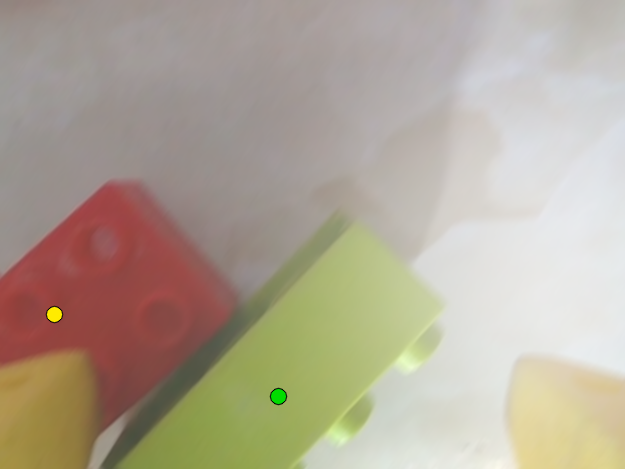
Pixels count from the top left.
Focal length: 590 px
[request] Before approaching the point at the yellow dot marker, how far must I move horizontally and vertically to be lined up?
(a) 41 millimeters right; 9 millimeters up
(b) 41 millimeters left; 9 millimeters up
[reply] (b) 41 millimeters left; 9 millimeters up
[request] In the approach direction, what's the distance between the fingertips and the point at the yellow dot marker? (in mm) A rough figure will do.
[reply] 6 millimeters
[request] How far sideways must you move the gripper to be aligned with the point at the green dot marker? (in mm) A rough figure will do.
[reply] 4 millimeters left
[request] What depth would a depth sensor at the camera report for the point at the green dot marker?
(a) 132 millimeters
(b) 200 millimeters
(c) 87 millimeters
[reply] (c) 87 millimeters
